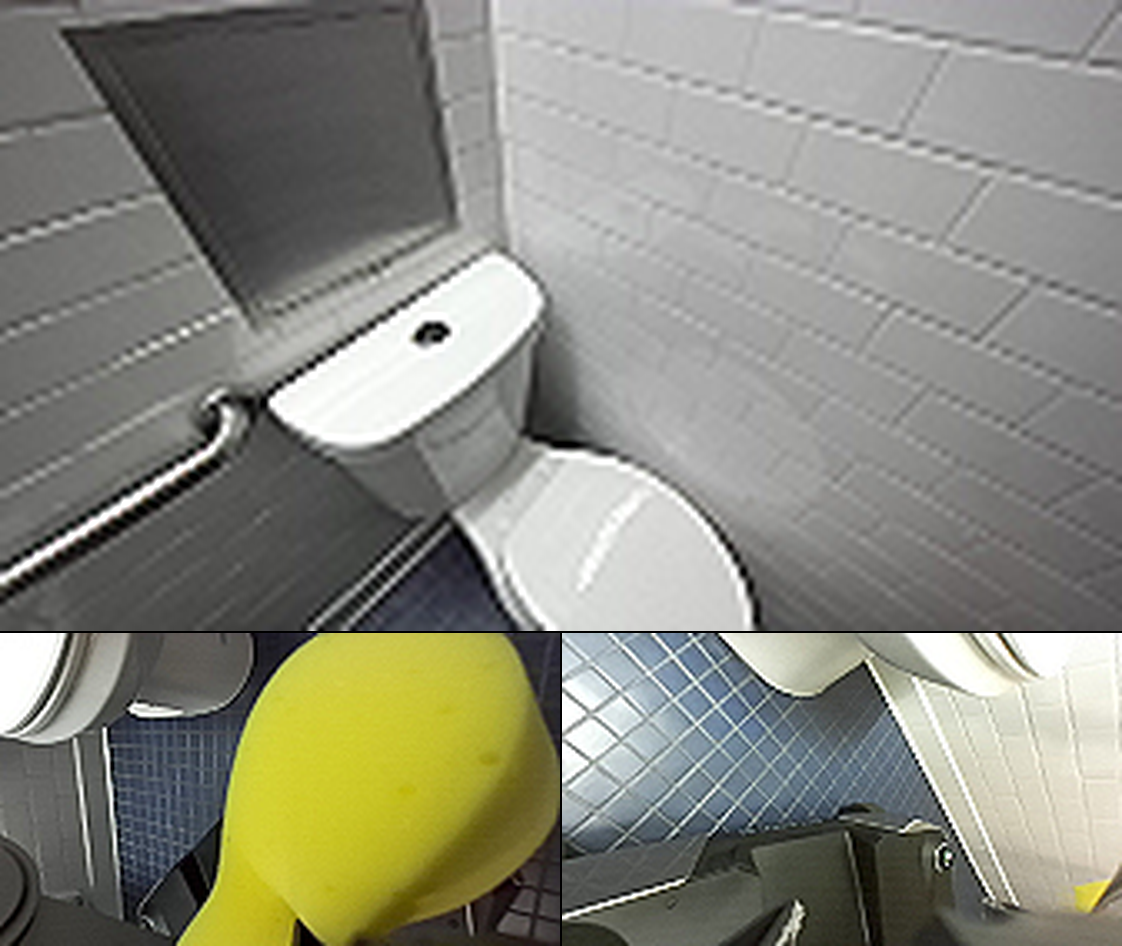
I'd like to know which is nearer the camera: the point at [664, 751] or the point at [793, 714].
A) the point at [664, 751]
B) the point at [793, 714]
A
What's farther from the viewpoint: the point at [596, 787] or the point at [753, 721]?
A) the point at [596, 787]
B) the point at [753, 721]
B
The floor at pixel [664, 741] is how far from the camera?
A) 522 mm
B) 1132 mm
C) 241 mm
A
Between the point at [596, 787] and the floor at pixel [664, 741], how far is it?
A) 75 mm
B) 206 mm
C) 124 mm
D) 340 mm
C
